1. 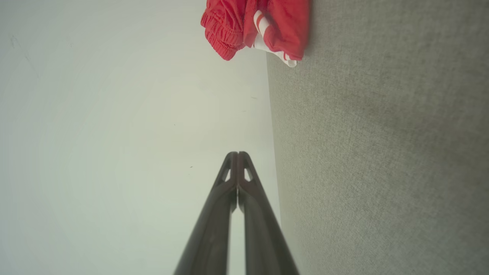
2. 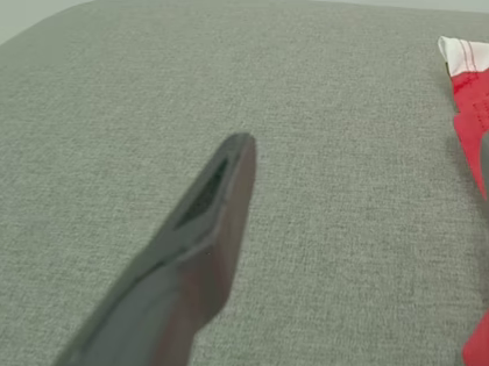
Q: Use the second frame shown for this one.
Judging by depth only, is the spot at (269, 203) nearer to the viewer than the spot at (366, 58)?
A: yes
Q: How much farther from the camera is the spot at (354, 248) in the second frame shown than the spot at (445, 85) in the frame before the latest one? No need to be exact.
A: 16 cm
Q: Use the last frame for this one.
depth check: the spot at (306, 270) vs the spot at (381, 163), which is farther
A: the spot at (381, 163)
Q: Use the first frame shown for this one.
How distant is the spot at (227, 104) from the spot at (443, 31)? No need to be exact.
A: ~46 cm
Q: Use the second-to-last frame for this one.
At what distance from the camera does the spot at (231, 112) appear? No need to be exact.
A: ~52 cm
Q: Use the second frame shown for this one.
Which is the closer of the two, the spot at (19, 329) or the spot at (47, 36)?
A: the spot at (19, 329)
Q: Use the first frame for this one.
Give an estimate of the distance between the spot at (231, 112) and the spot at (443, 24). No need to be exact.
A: ~46 cm
